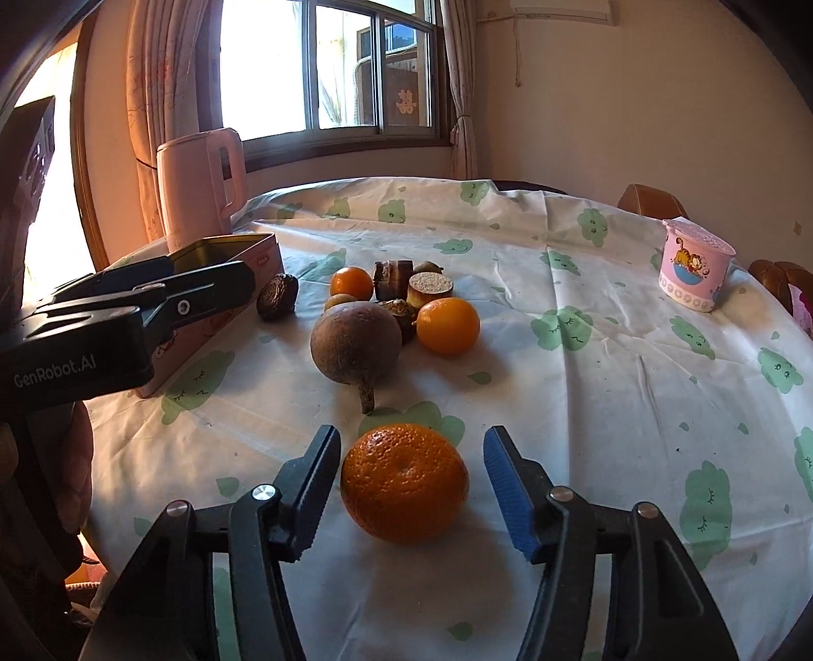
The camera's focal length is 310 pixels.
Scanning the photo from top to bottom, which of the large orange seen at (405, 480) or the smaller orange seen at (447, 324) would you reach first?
the smaller orange
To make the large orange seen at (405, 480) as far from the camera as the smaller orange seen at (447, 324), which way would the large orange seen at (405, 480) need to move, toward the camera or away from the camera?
away from the camera
